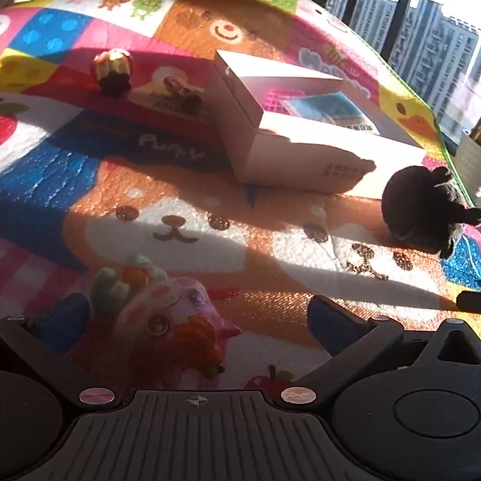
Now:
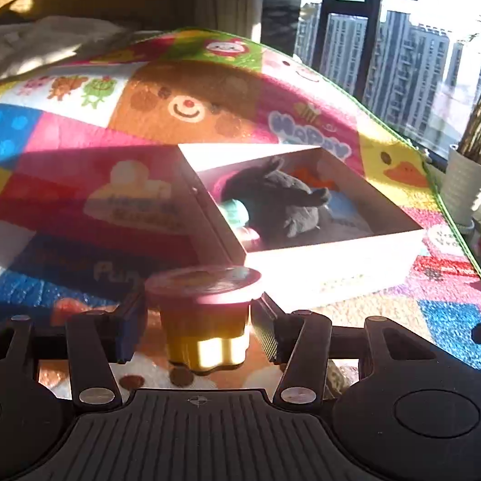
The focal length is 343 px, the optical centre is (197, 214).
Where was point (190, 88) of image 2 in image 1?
[230, 15]
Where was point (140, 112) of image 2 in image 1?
[183, 28]
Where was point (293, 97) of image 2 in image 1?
[323, 39]
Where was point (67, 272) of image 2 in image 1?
[114, 137]
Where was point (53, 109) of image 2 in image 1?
[102, 17]
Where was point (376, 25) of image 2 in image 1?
[406, 8]
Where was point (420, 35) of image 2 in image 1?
[449, 27]
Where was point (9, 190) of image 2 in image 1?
[55, 79]
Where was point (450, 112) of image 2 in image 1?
[469, 105]
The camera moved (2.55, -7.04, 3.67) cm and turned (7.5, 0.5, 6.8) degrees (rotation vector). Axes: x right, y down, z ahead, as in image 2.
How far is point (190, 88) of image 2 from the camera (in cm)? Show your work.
Match in image 1: (230, 15)
Lens distortion: too large to triangulate
Estimated depth ≈ 48.2 cm
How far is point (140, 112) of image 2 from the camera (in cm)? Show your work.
Match in image 1: (183, 28)
Lens distortion: too large to triangulate
Estimated depth ≈ 45.4 cm
